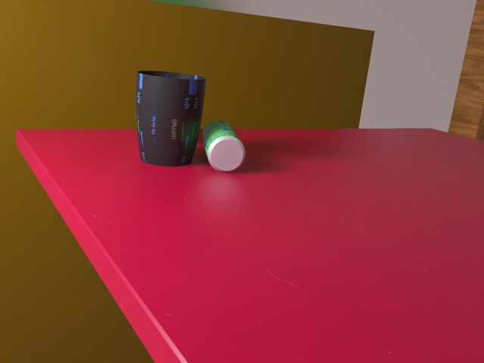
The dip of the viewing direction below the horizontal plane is 16°.
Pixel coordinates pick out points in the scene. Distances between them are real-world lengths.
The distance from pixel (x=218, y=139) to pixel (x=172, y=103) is 8 cm.
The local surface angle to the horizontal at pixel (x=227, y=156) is 90°.
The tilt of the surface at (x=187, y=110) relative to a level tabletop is 87°.
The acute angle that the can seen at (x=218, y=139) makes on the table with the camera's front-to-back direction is 10°.
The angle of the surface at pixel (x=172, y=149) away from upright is 9°.
